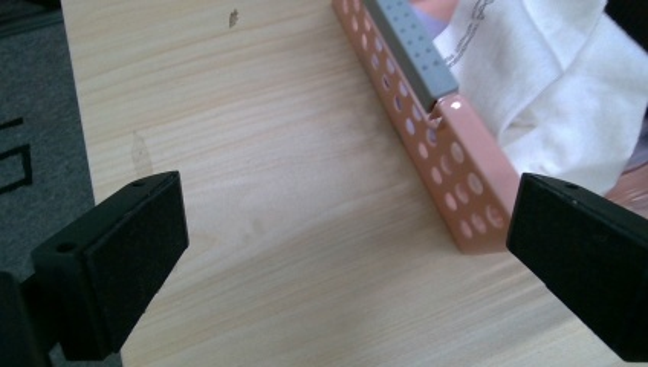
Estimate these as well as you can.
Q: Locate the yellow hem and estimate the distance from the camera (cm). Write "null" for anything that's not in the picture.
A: null
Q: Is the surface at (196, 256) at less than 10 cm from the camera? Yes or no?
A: No.
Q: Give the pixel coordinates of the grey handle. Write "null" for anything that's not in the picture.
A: (411, 52)
